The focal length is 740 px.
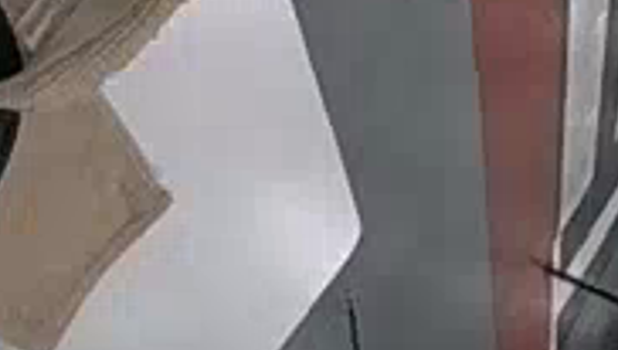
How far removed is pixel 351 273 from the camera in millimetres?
2887

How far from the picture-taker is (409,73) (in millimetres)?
2653

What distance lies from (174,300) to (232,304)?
3.80 inches

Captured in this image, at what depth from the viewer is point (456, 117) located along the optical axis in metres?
3.119

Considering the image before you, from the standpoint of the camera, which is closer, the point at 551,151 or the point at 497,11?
the point at 497,11

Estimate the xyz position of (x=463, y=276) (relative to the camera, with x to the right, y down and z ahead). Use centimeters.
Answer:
(79.8, 52.2, 396.4)

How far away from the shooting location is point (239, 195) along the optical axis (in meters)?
0.707

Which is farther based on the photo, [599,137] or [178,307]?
[599,137]

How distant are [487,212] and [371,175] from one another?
53.31 inches

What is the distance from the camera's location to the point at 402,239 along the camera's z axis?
10.335 feet

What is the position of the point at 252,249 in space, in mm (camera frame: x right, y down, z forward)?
(-58, 75, 764)

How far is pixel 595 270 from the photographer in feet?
21.181

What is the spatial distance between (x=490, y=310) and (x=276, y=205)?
4021 millimetres

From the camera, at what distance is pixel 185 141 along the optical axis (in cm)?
61.3

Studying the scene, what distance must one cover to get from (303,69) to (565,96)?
3.749 metres

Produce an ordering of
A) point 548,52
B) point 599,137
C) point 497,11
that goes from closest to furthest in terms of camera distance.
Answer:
point 497,11
point 548,52
point 599,137

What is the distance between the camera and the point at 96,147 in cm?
52.6
